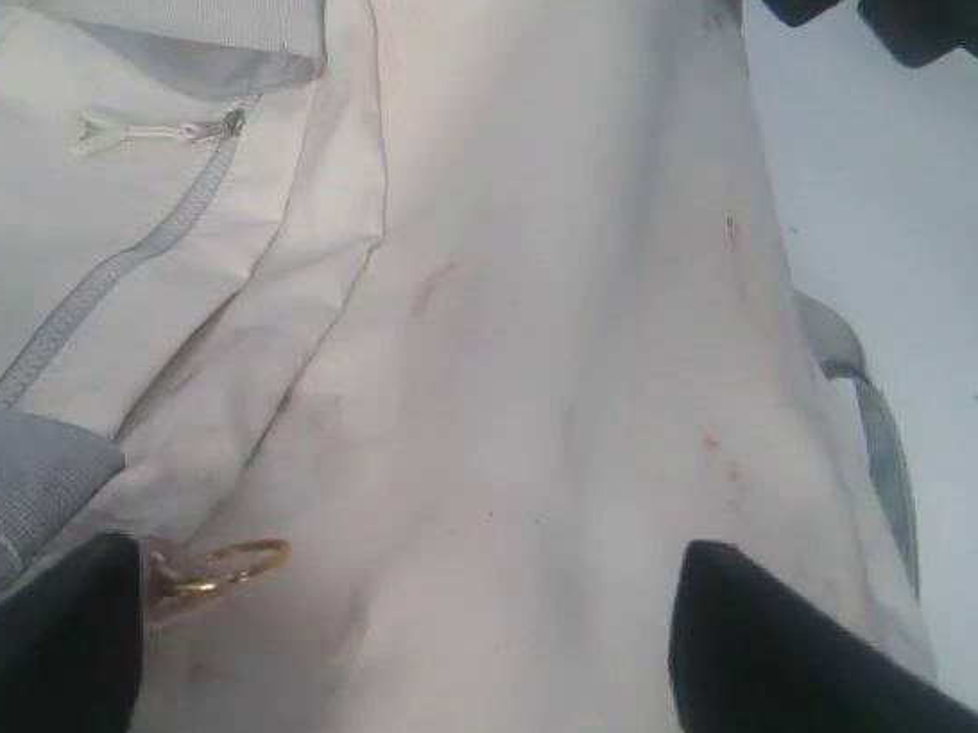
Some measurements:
Determine how far the end effector tips are from the zip at 18,382. No need to be exact.
Answer:
0.18 m
